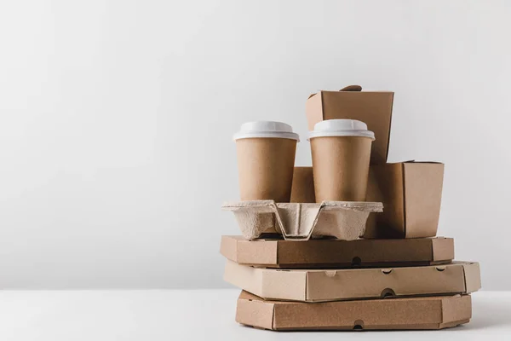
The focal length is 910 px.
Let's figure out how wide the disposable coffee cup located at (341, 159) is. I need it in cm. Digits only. 7.9
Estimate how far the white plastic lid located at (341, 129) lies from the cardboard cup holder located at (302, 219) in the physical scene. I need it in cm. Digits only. 13.7
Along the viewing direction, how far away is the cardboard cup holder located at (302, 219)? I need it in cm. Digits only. 126.9
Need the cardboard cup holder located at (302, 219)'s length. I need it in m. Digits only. 0.220
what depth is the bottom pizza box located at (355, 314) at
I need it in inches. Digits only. 48.9
